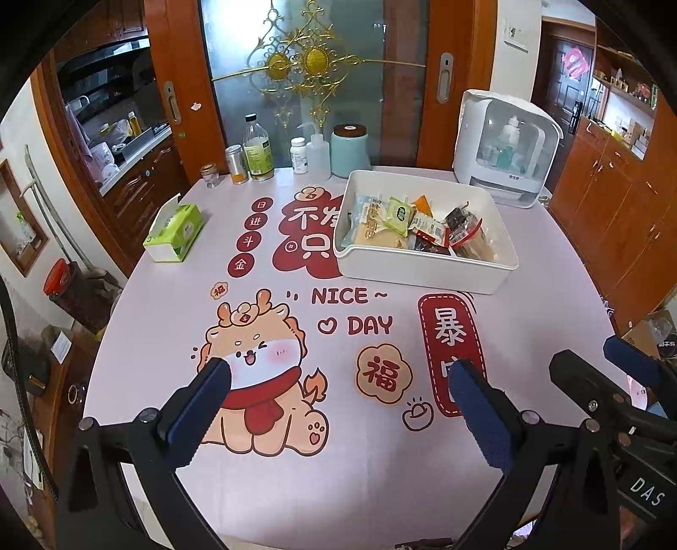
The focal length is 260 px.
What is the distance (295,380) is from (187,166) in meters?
0.80

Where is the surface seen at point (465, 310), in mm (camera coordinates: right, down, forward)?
(218, 40, 400)

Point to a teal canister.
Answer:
(350, 150)

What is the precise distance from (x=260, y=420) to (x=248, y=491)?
0.345ft

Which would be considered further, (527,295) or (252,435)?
(527,295)

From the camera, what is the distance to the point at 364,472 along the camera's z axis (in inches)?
10.30

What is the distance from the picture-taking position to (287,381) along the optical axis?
0.34m

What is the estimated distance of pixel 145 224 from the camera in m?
1.24

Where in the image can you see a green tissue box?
(174,232)

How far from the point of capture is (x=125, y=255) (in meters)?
1.04

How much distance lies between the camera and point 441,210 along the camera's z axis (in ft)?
1.79

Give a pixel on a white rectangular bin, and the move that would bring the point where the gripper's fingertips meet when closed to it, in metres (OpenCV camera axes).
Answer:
(422, 270), offset (0.136, -0.059, 0.264)

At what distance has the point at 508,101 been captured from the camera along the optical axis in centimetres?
38.6

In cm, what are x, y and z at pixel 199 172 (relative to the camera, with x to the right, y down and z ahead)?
(-46.6, -38.6, 73.3)

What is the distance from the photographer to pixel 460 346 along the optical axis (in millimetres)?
362

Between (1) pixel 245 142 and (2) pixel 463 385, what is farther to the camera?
(1) pixel 245 142

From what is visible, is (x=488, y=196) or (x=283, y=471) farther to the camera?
(x=488, y=196)

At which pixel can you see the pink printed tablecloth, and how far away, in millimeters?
(360,477), 258 millimeters

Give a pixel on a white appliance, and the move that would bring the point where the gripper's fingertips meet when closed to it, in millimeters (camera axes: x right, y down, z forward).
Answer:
[508,152], offset (433, -372, 354)

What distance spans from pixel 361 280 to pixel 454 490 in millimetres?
364

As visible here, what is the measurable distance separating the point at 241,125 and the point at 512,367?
0.88 m

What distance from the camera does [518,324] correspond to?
14.76 inches
